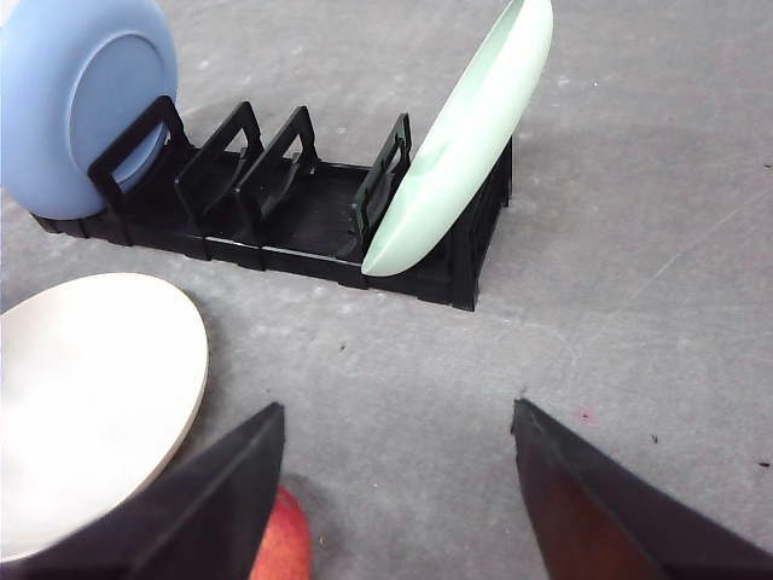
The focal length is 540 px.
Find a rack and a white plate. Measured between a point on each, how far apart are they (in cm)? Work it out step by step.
Rack: pixel (259, 208), depth ≈ 39.6 cm
White plate: pixel (105, 351), depth ≈ 39.4 cm
Difference in the image plane ≈ 15.0 cm
Depth difference = 39.6 - 39.4 = 0.2 cm
Straight-line distance = √(difference in the image plane² + depth difference²) = √(15.0² + 0.2²) = 15.0 cm
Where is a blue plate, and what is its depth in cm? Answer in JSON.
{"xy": [87, 63], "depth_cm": 36.3}
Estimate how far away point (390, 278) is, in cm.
37.8
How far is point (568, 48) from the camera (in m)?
0.553
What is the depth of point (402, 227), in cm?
27.9
